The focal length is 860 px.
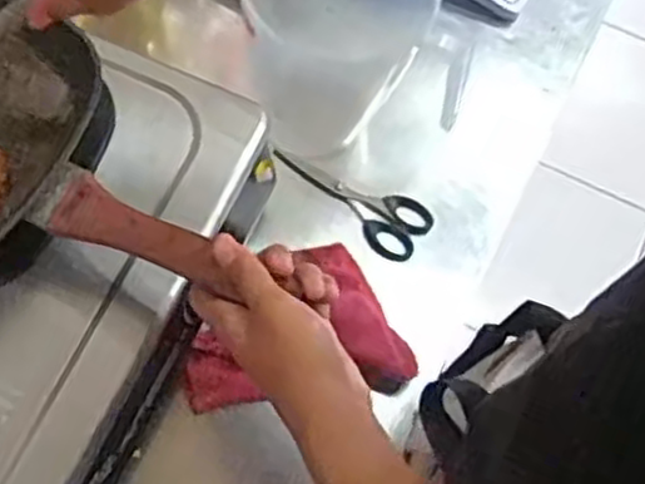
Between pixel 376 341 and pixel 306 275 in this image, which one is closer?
pixel 306 275

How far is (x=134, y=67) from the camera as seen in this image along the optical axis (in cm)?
68.0

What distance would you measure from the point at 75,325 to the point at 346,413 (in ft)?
0.732

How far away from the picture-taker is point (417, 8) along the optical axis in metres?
0.844

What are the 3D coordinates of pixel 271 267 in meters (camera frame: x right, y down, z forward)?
(-0.032, 0.016, 0.523)

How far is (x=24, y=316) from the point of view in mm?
582

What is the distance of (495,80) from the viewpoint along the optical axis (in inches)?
33.73

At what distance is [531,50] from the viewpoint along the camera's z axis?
2.870 ft

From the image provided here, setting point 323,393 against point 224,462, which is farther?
point 224,462

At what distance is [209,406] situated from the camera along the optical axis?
0.682 metres

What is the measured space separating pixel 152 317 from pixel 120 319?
23 mm

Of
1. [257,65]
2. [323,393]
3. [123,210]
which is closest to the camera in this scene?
[323,393]

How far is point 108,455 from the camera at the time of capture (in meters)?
0.593

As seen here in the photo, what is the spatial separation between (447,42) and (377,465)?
493 mm

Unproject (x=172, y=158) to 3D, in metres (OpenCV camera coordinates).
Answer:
(-0.119, -0.066, 0.670)

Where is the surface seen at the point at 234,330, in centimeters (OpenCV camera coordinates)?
(-5.2, 5.2, 49.9)

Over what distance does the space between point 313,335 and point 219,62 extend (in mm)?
466

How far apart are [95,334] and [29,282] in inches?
2.50

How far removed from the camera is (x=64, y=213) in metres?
0.549

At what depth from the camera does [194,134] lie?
669 mm

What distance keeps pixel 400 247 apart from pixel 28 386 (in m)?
0.350

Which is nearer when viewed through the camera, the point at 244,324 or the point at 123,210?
the point at 244,324

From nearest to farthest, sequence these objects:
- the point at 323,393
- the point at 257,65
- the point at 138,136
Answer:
the point at 323,393, the point at 138,136, the point at 257,65
